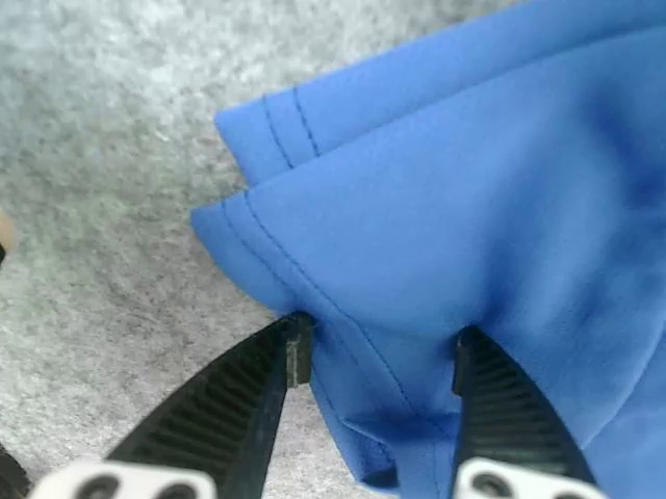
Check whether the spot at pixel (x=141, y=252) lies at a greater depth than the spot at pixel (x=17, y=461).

no

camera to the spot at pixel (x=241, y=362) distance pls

That's 10.3 cm.

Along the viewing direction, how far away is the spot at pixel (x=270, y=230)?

Roughly 10.4 cm from the viewpoint.

